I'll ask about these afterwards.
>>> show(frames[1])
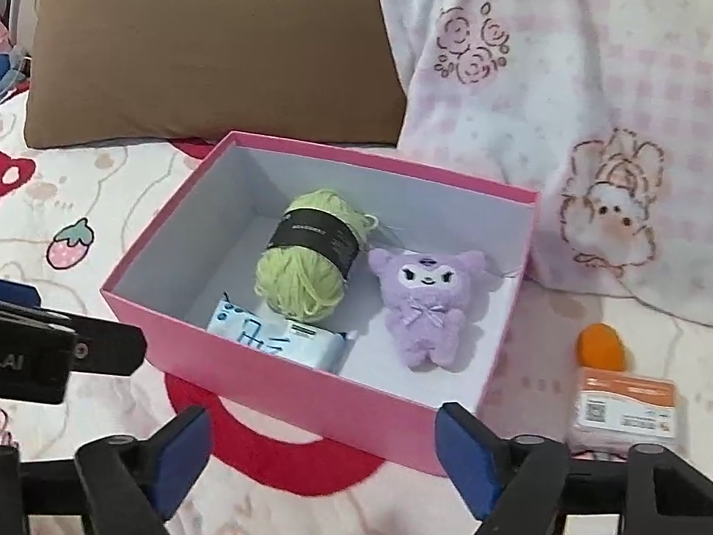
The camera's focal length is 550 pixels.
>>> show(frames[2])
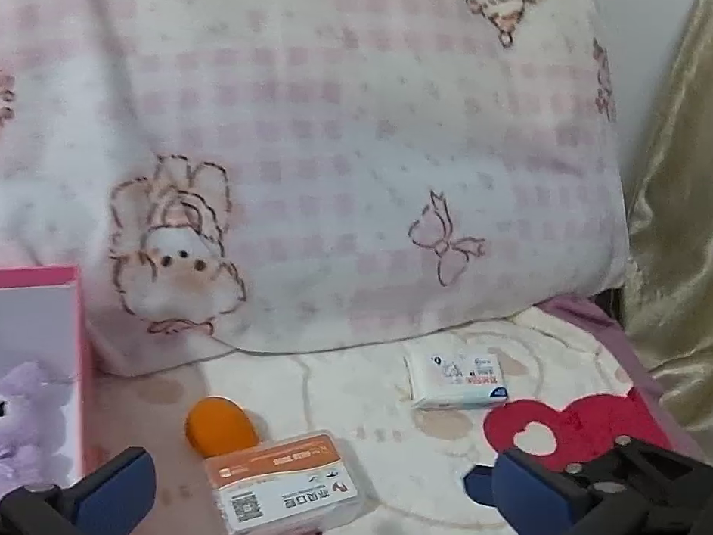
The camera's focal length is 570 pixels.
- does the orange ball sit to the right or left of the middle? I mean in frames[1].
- Right
